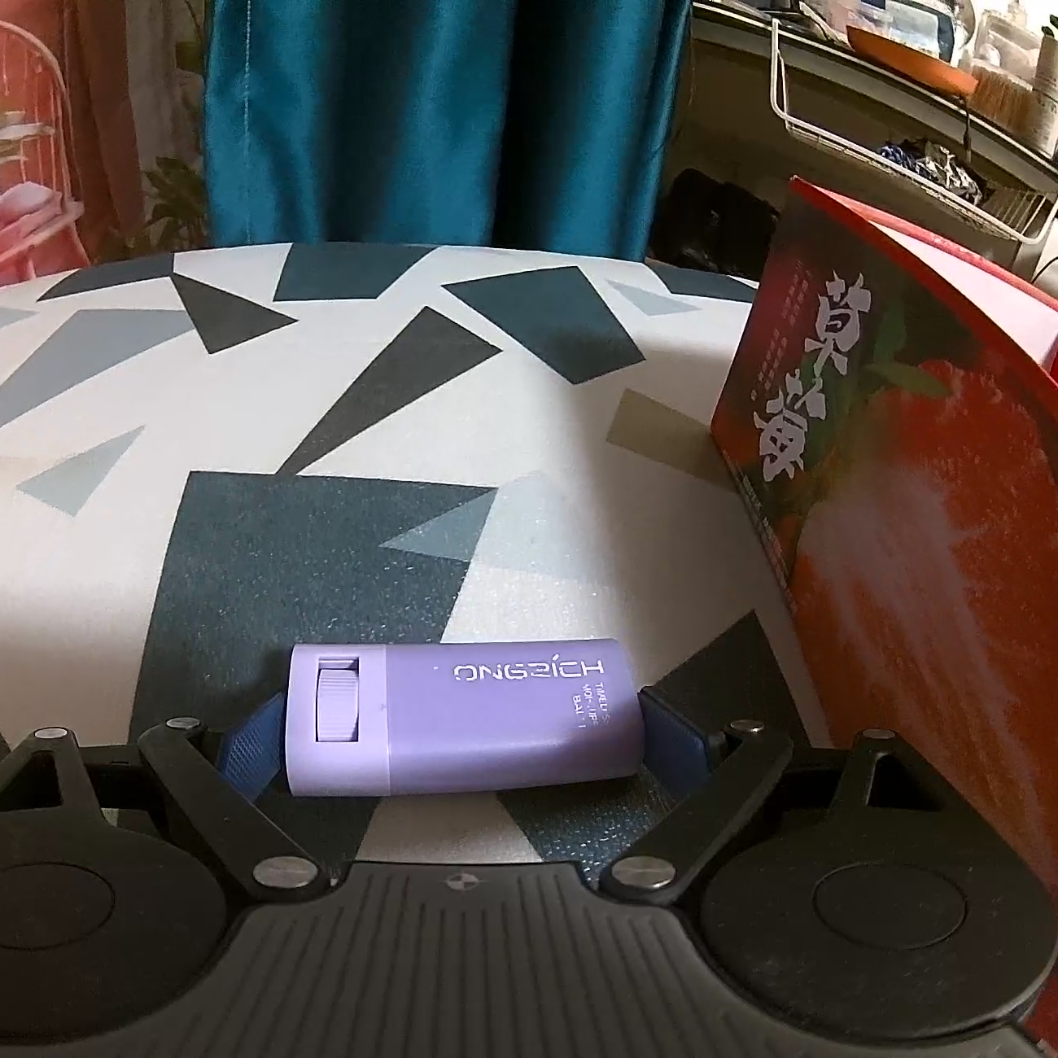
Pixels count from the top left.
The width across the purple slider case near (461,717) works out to 4 centimetres.
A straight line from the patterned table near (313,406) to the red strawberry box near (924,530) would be 24 centimetres long.
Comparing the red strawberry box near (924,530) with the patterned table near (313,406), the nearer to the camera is the red strawberry box.
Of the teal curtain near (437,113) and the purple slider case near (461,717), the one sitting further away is the teal curtain.
